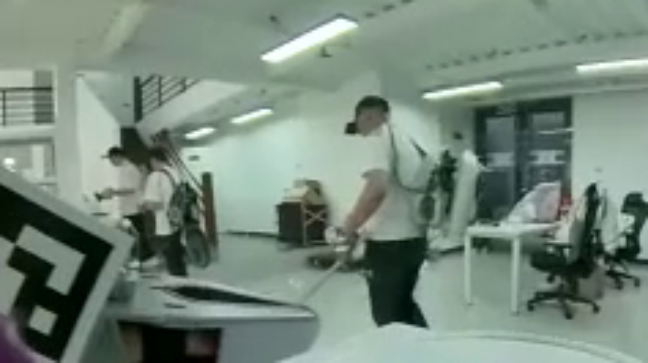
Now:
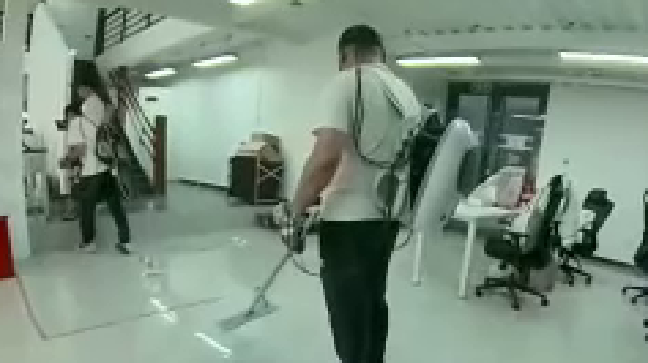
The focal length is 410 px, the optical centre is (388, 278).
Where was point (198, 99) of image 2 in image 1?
[239, 154]
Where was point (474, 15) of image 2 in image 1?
[491, 42]
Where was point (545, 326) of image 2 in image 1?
[600, 332]
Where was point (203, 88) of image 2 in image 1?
[243, 143]
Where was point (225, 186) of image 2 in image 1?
[274, 233]
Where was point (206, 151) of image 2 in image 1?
[252, 201]
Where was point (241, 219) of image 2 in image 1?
[294, 262]
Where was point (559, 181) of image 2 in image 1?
[594, 189]
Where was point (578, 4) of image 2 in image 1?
[587, 18]
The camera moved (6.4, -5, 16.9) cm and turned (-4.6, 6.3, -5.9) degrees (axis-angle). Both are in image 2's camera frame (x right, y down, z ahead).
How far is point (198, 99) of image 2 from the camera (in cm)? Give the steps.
In image 1: (239, 154)
Lens distortion: too large to triangulate
Depth ≈ 529.4 cm
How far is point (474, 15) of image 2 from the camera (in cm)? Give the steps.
In image 1: (491, 42)
Lens distortion: too large to triangulate
Depth ≈ 423.8 cm
